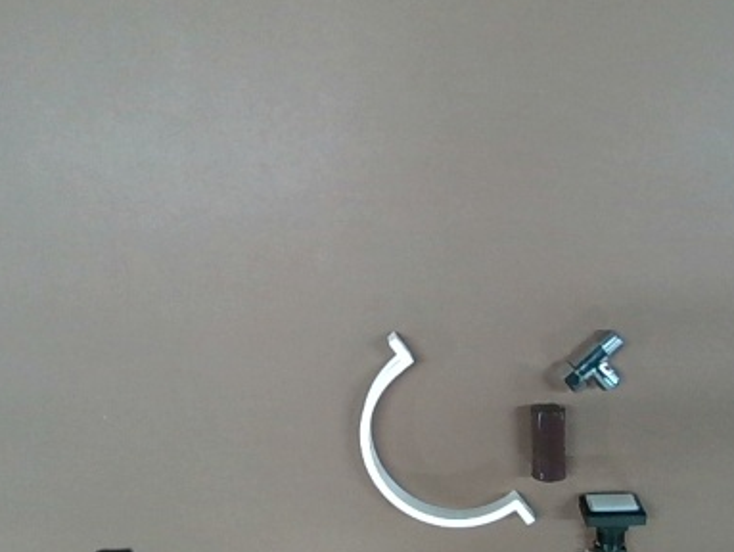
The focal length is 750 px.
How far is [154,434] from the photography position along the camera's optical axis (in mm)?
661

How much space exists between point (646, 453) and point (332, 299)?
0.303m

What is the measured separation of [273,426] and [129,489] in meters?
0.146

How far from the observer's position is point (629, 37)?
59.8 centimetres

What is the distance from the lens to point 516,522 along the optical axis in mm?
640

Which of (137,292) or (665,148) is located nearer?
(665,148)

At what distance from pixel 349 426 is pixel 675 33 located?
0.422 m

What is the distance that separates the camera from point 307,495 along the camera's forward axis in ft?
2.147

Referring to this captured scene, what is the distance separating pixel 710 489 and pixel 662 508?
44mm

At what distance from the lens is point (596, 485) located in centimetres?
63.1

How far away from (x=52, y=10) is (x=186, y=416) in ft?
1.178

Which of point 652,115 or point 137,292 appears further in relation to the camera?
point 137,292

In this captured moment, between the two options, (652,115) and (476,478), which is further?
(476,478)

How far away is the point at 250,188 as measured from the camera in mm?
635

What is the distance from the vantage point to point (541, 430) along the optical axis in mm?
610

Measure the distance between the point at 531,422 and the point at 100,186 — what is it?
1.379 ft

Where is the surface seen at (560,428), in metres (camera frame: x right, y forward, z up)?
(0.162, 0.609, -0.128)

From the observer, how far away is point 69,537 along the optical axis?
2.221 feet

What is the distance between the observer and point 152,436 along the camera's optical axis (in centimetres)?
66.2

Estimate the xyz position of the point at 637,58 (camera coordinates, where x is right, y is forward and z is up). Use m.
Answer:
(0.219, 0.599, 0.176)

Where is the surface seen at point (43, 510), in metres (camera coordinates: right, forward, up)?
(-0.295, 0.677, -0.214)
